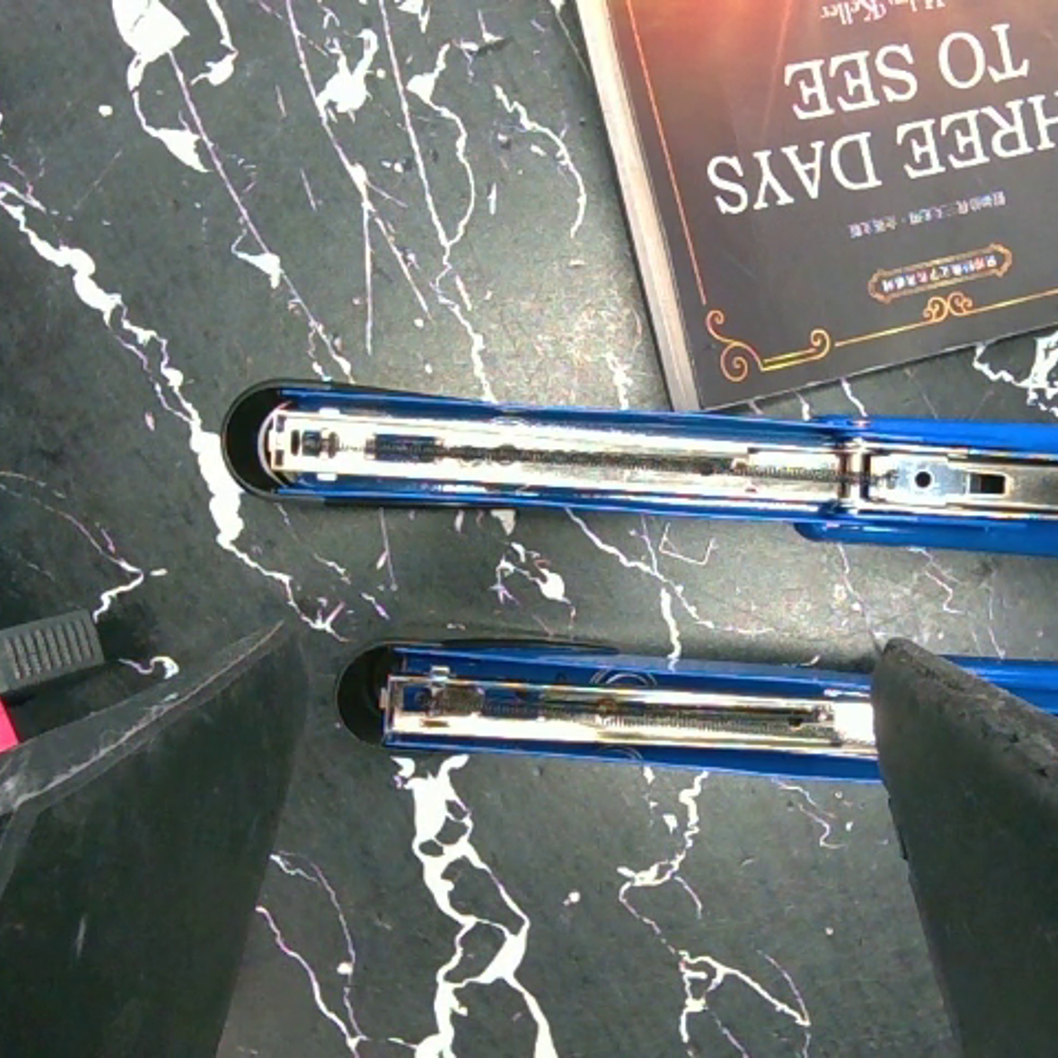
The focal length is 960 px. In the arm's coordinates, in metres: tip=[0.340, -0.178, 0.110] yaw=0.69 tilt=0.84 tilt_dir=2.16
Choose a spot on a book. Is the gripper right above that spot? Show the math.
Book: pixel (898, 159)
Where the gripper would land: (543, 592)
Offset right in the picture ≈ 0.086 m
Offset up in the picture ≈ 0.108 m
Picture right, in the arm's axes = (cos(yaw), sin(yaw)) = (cos(0.69), sin(0.69)) = (0.771, 0.637)
Picture up, in the arm's axes = (-sin(yaw), cos(yaw)) = (-0.637, 0.771)
Move = offset right × picture right + offset up × picture up = 0.086 × (0.771, 0.637) + 0.108 × (-0.637, 0.771) = (-0.002, 0.138) m
Goal = tip + move = (0.340, -0.178) + (-0.002, 0.138) = (0.338, -0.040) m
Length of the move = √((-0.002)² + 0.138²) = 0.138 m
Lined up (within 0.02 m)? 0.138 ≥ 0.02, so no
